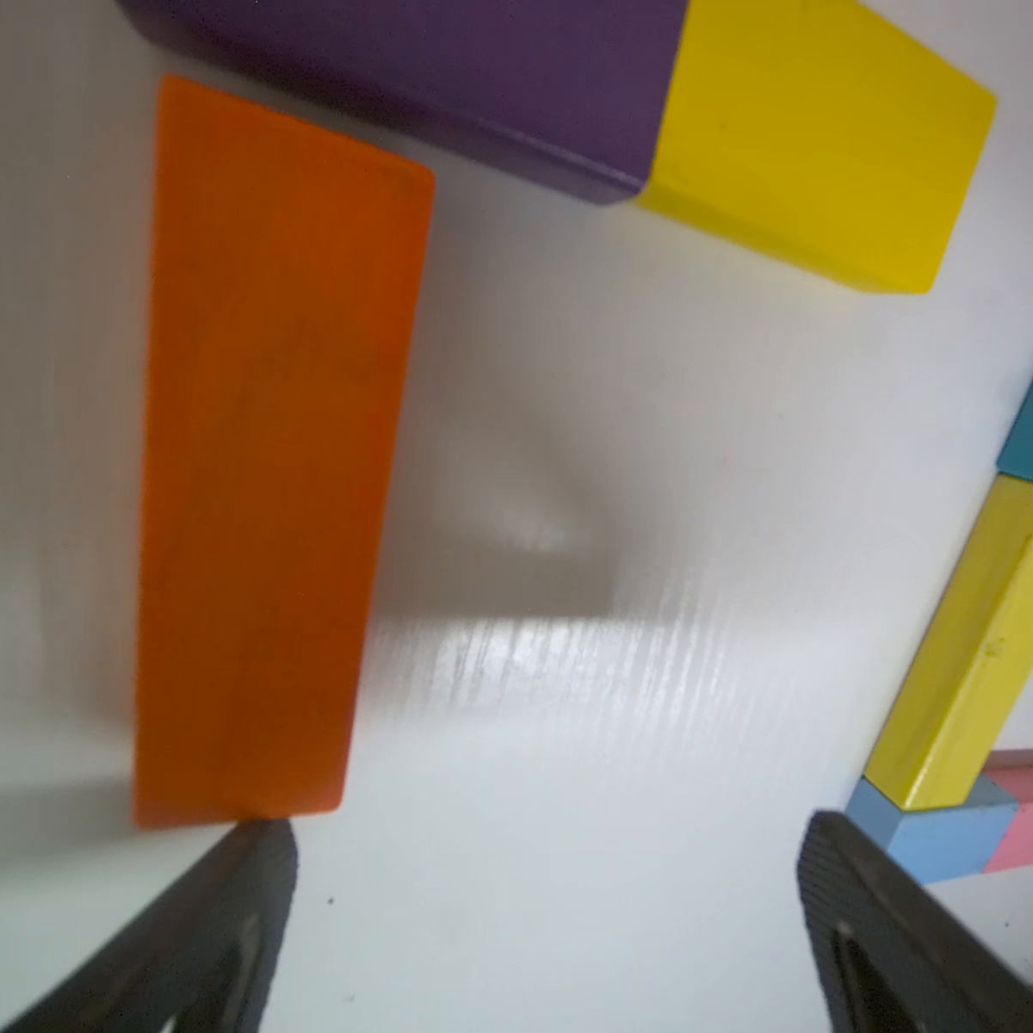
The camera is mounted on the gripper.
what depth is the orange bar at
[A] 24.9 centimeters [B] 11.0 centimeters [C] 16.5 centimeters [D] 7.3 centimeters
[D] 7.3 centimeters
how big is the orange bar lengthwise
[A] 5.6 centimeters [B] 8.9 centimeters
[B] 8.9 centimeters
